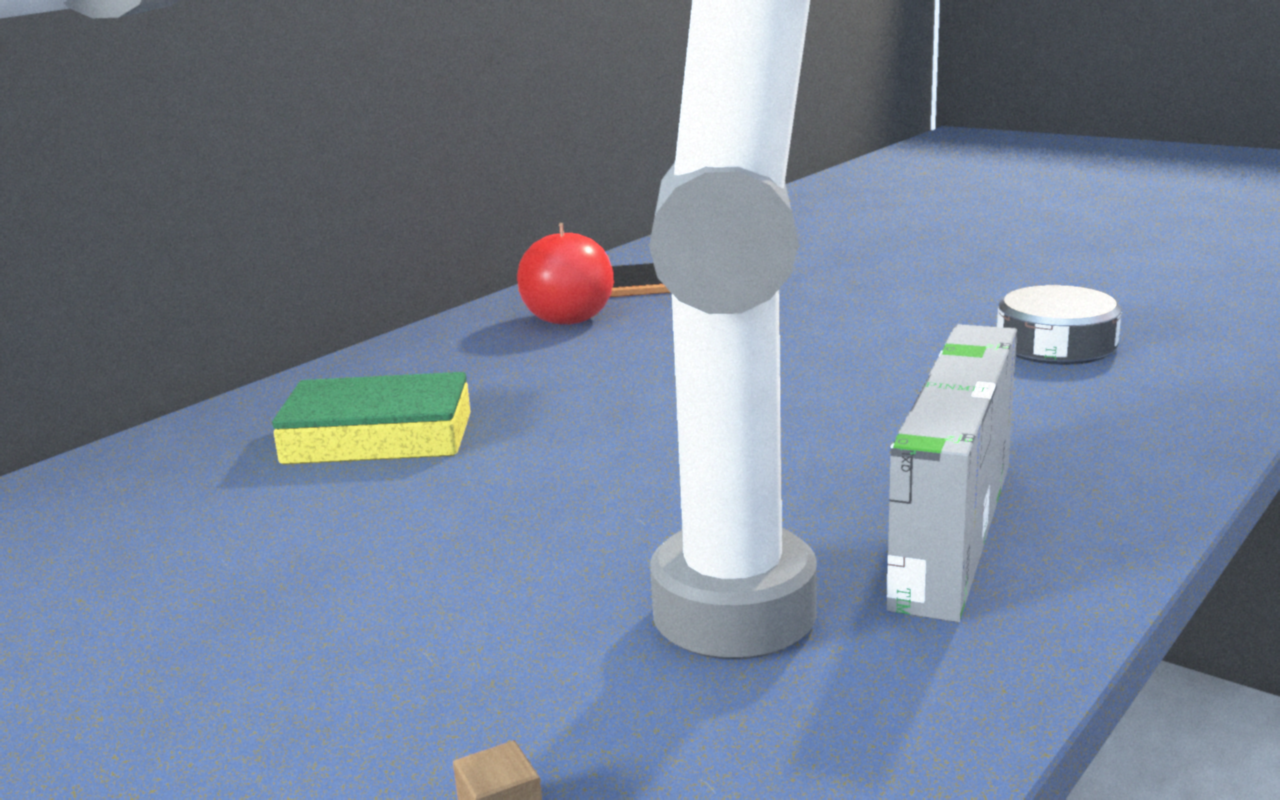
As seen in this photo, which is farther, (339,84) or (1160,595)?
(339,84)

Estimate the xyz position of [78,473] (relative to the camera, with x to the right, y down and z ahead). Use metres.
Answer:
(-0.359, 0.047, 0.806)

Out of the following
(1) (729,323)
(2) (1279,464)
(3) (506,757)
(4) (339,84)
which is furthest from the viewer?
(4) (339,84)

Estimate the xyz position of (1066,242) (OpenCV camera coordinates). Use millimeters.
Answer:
(401, -148, 1184)

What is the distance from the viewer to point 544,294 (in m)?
0.998

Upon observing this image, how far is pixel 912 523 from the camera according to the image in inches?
22.86

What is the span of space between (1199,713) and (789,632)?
4.498 ft

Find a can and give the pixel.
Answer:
(1061, 324)

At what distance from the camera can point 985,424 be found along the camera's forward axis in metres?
0.610

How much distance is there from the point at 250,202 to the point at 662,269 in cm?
53.9

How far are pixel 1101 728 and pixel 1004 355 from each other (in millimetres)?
210

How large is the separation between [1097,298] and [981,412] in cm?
36.6

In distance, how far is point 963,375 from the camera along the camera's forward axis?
0.646 metres

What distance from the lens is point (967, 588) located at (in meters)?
0.606

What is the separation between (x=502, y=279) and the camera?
1174 mm

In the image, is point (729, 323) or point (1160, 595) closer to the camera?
point (729, 323)

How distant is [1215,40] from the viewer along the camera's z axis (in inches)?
59.77

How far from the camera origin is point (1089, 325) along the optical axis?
0.877m
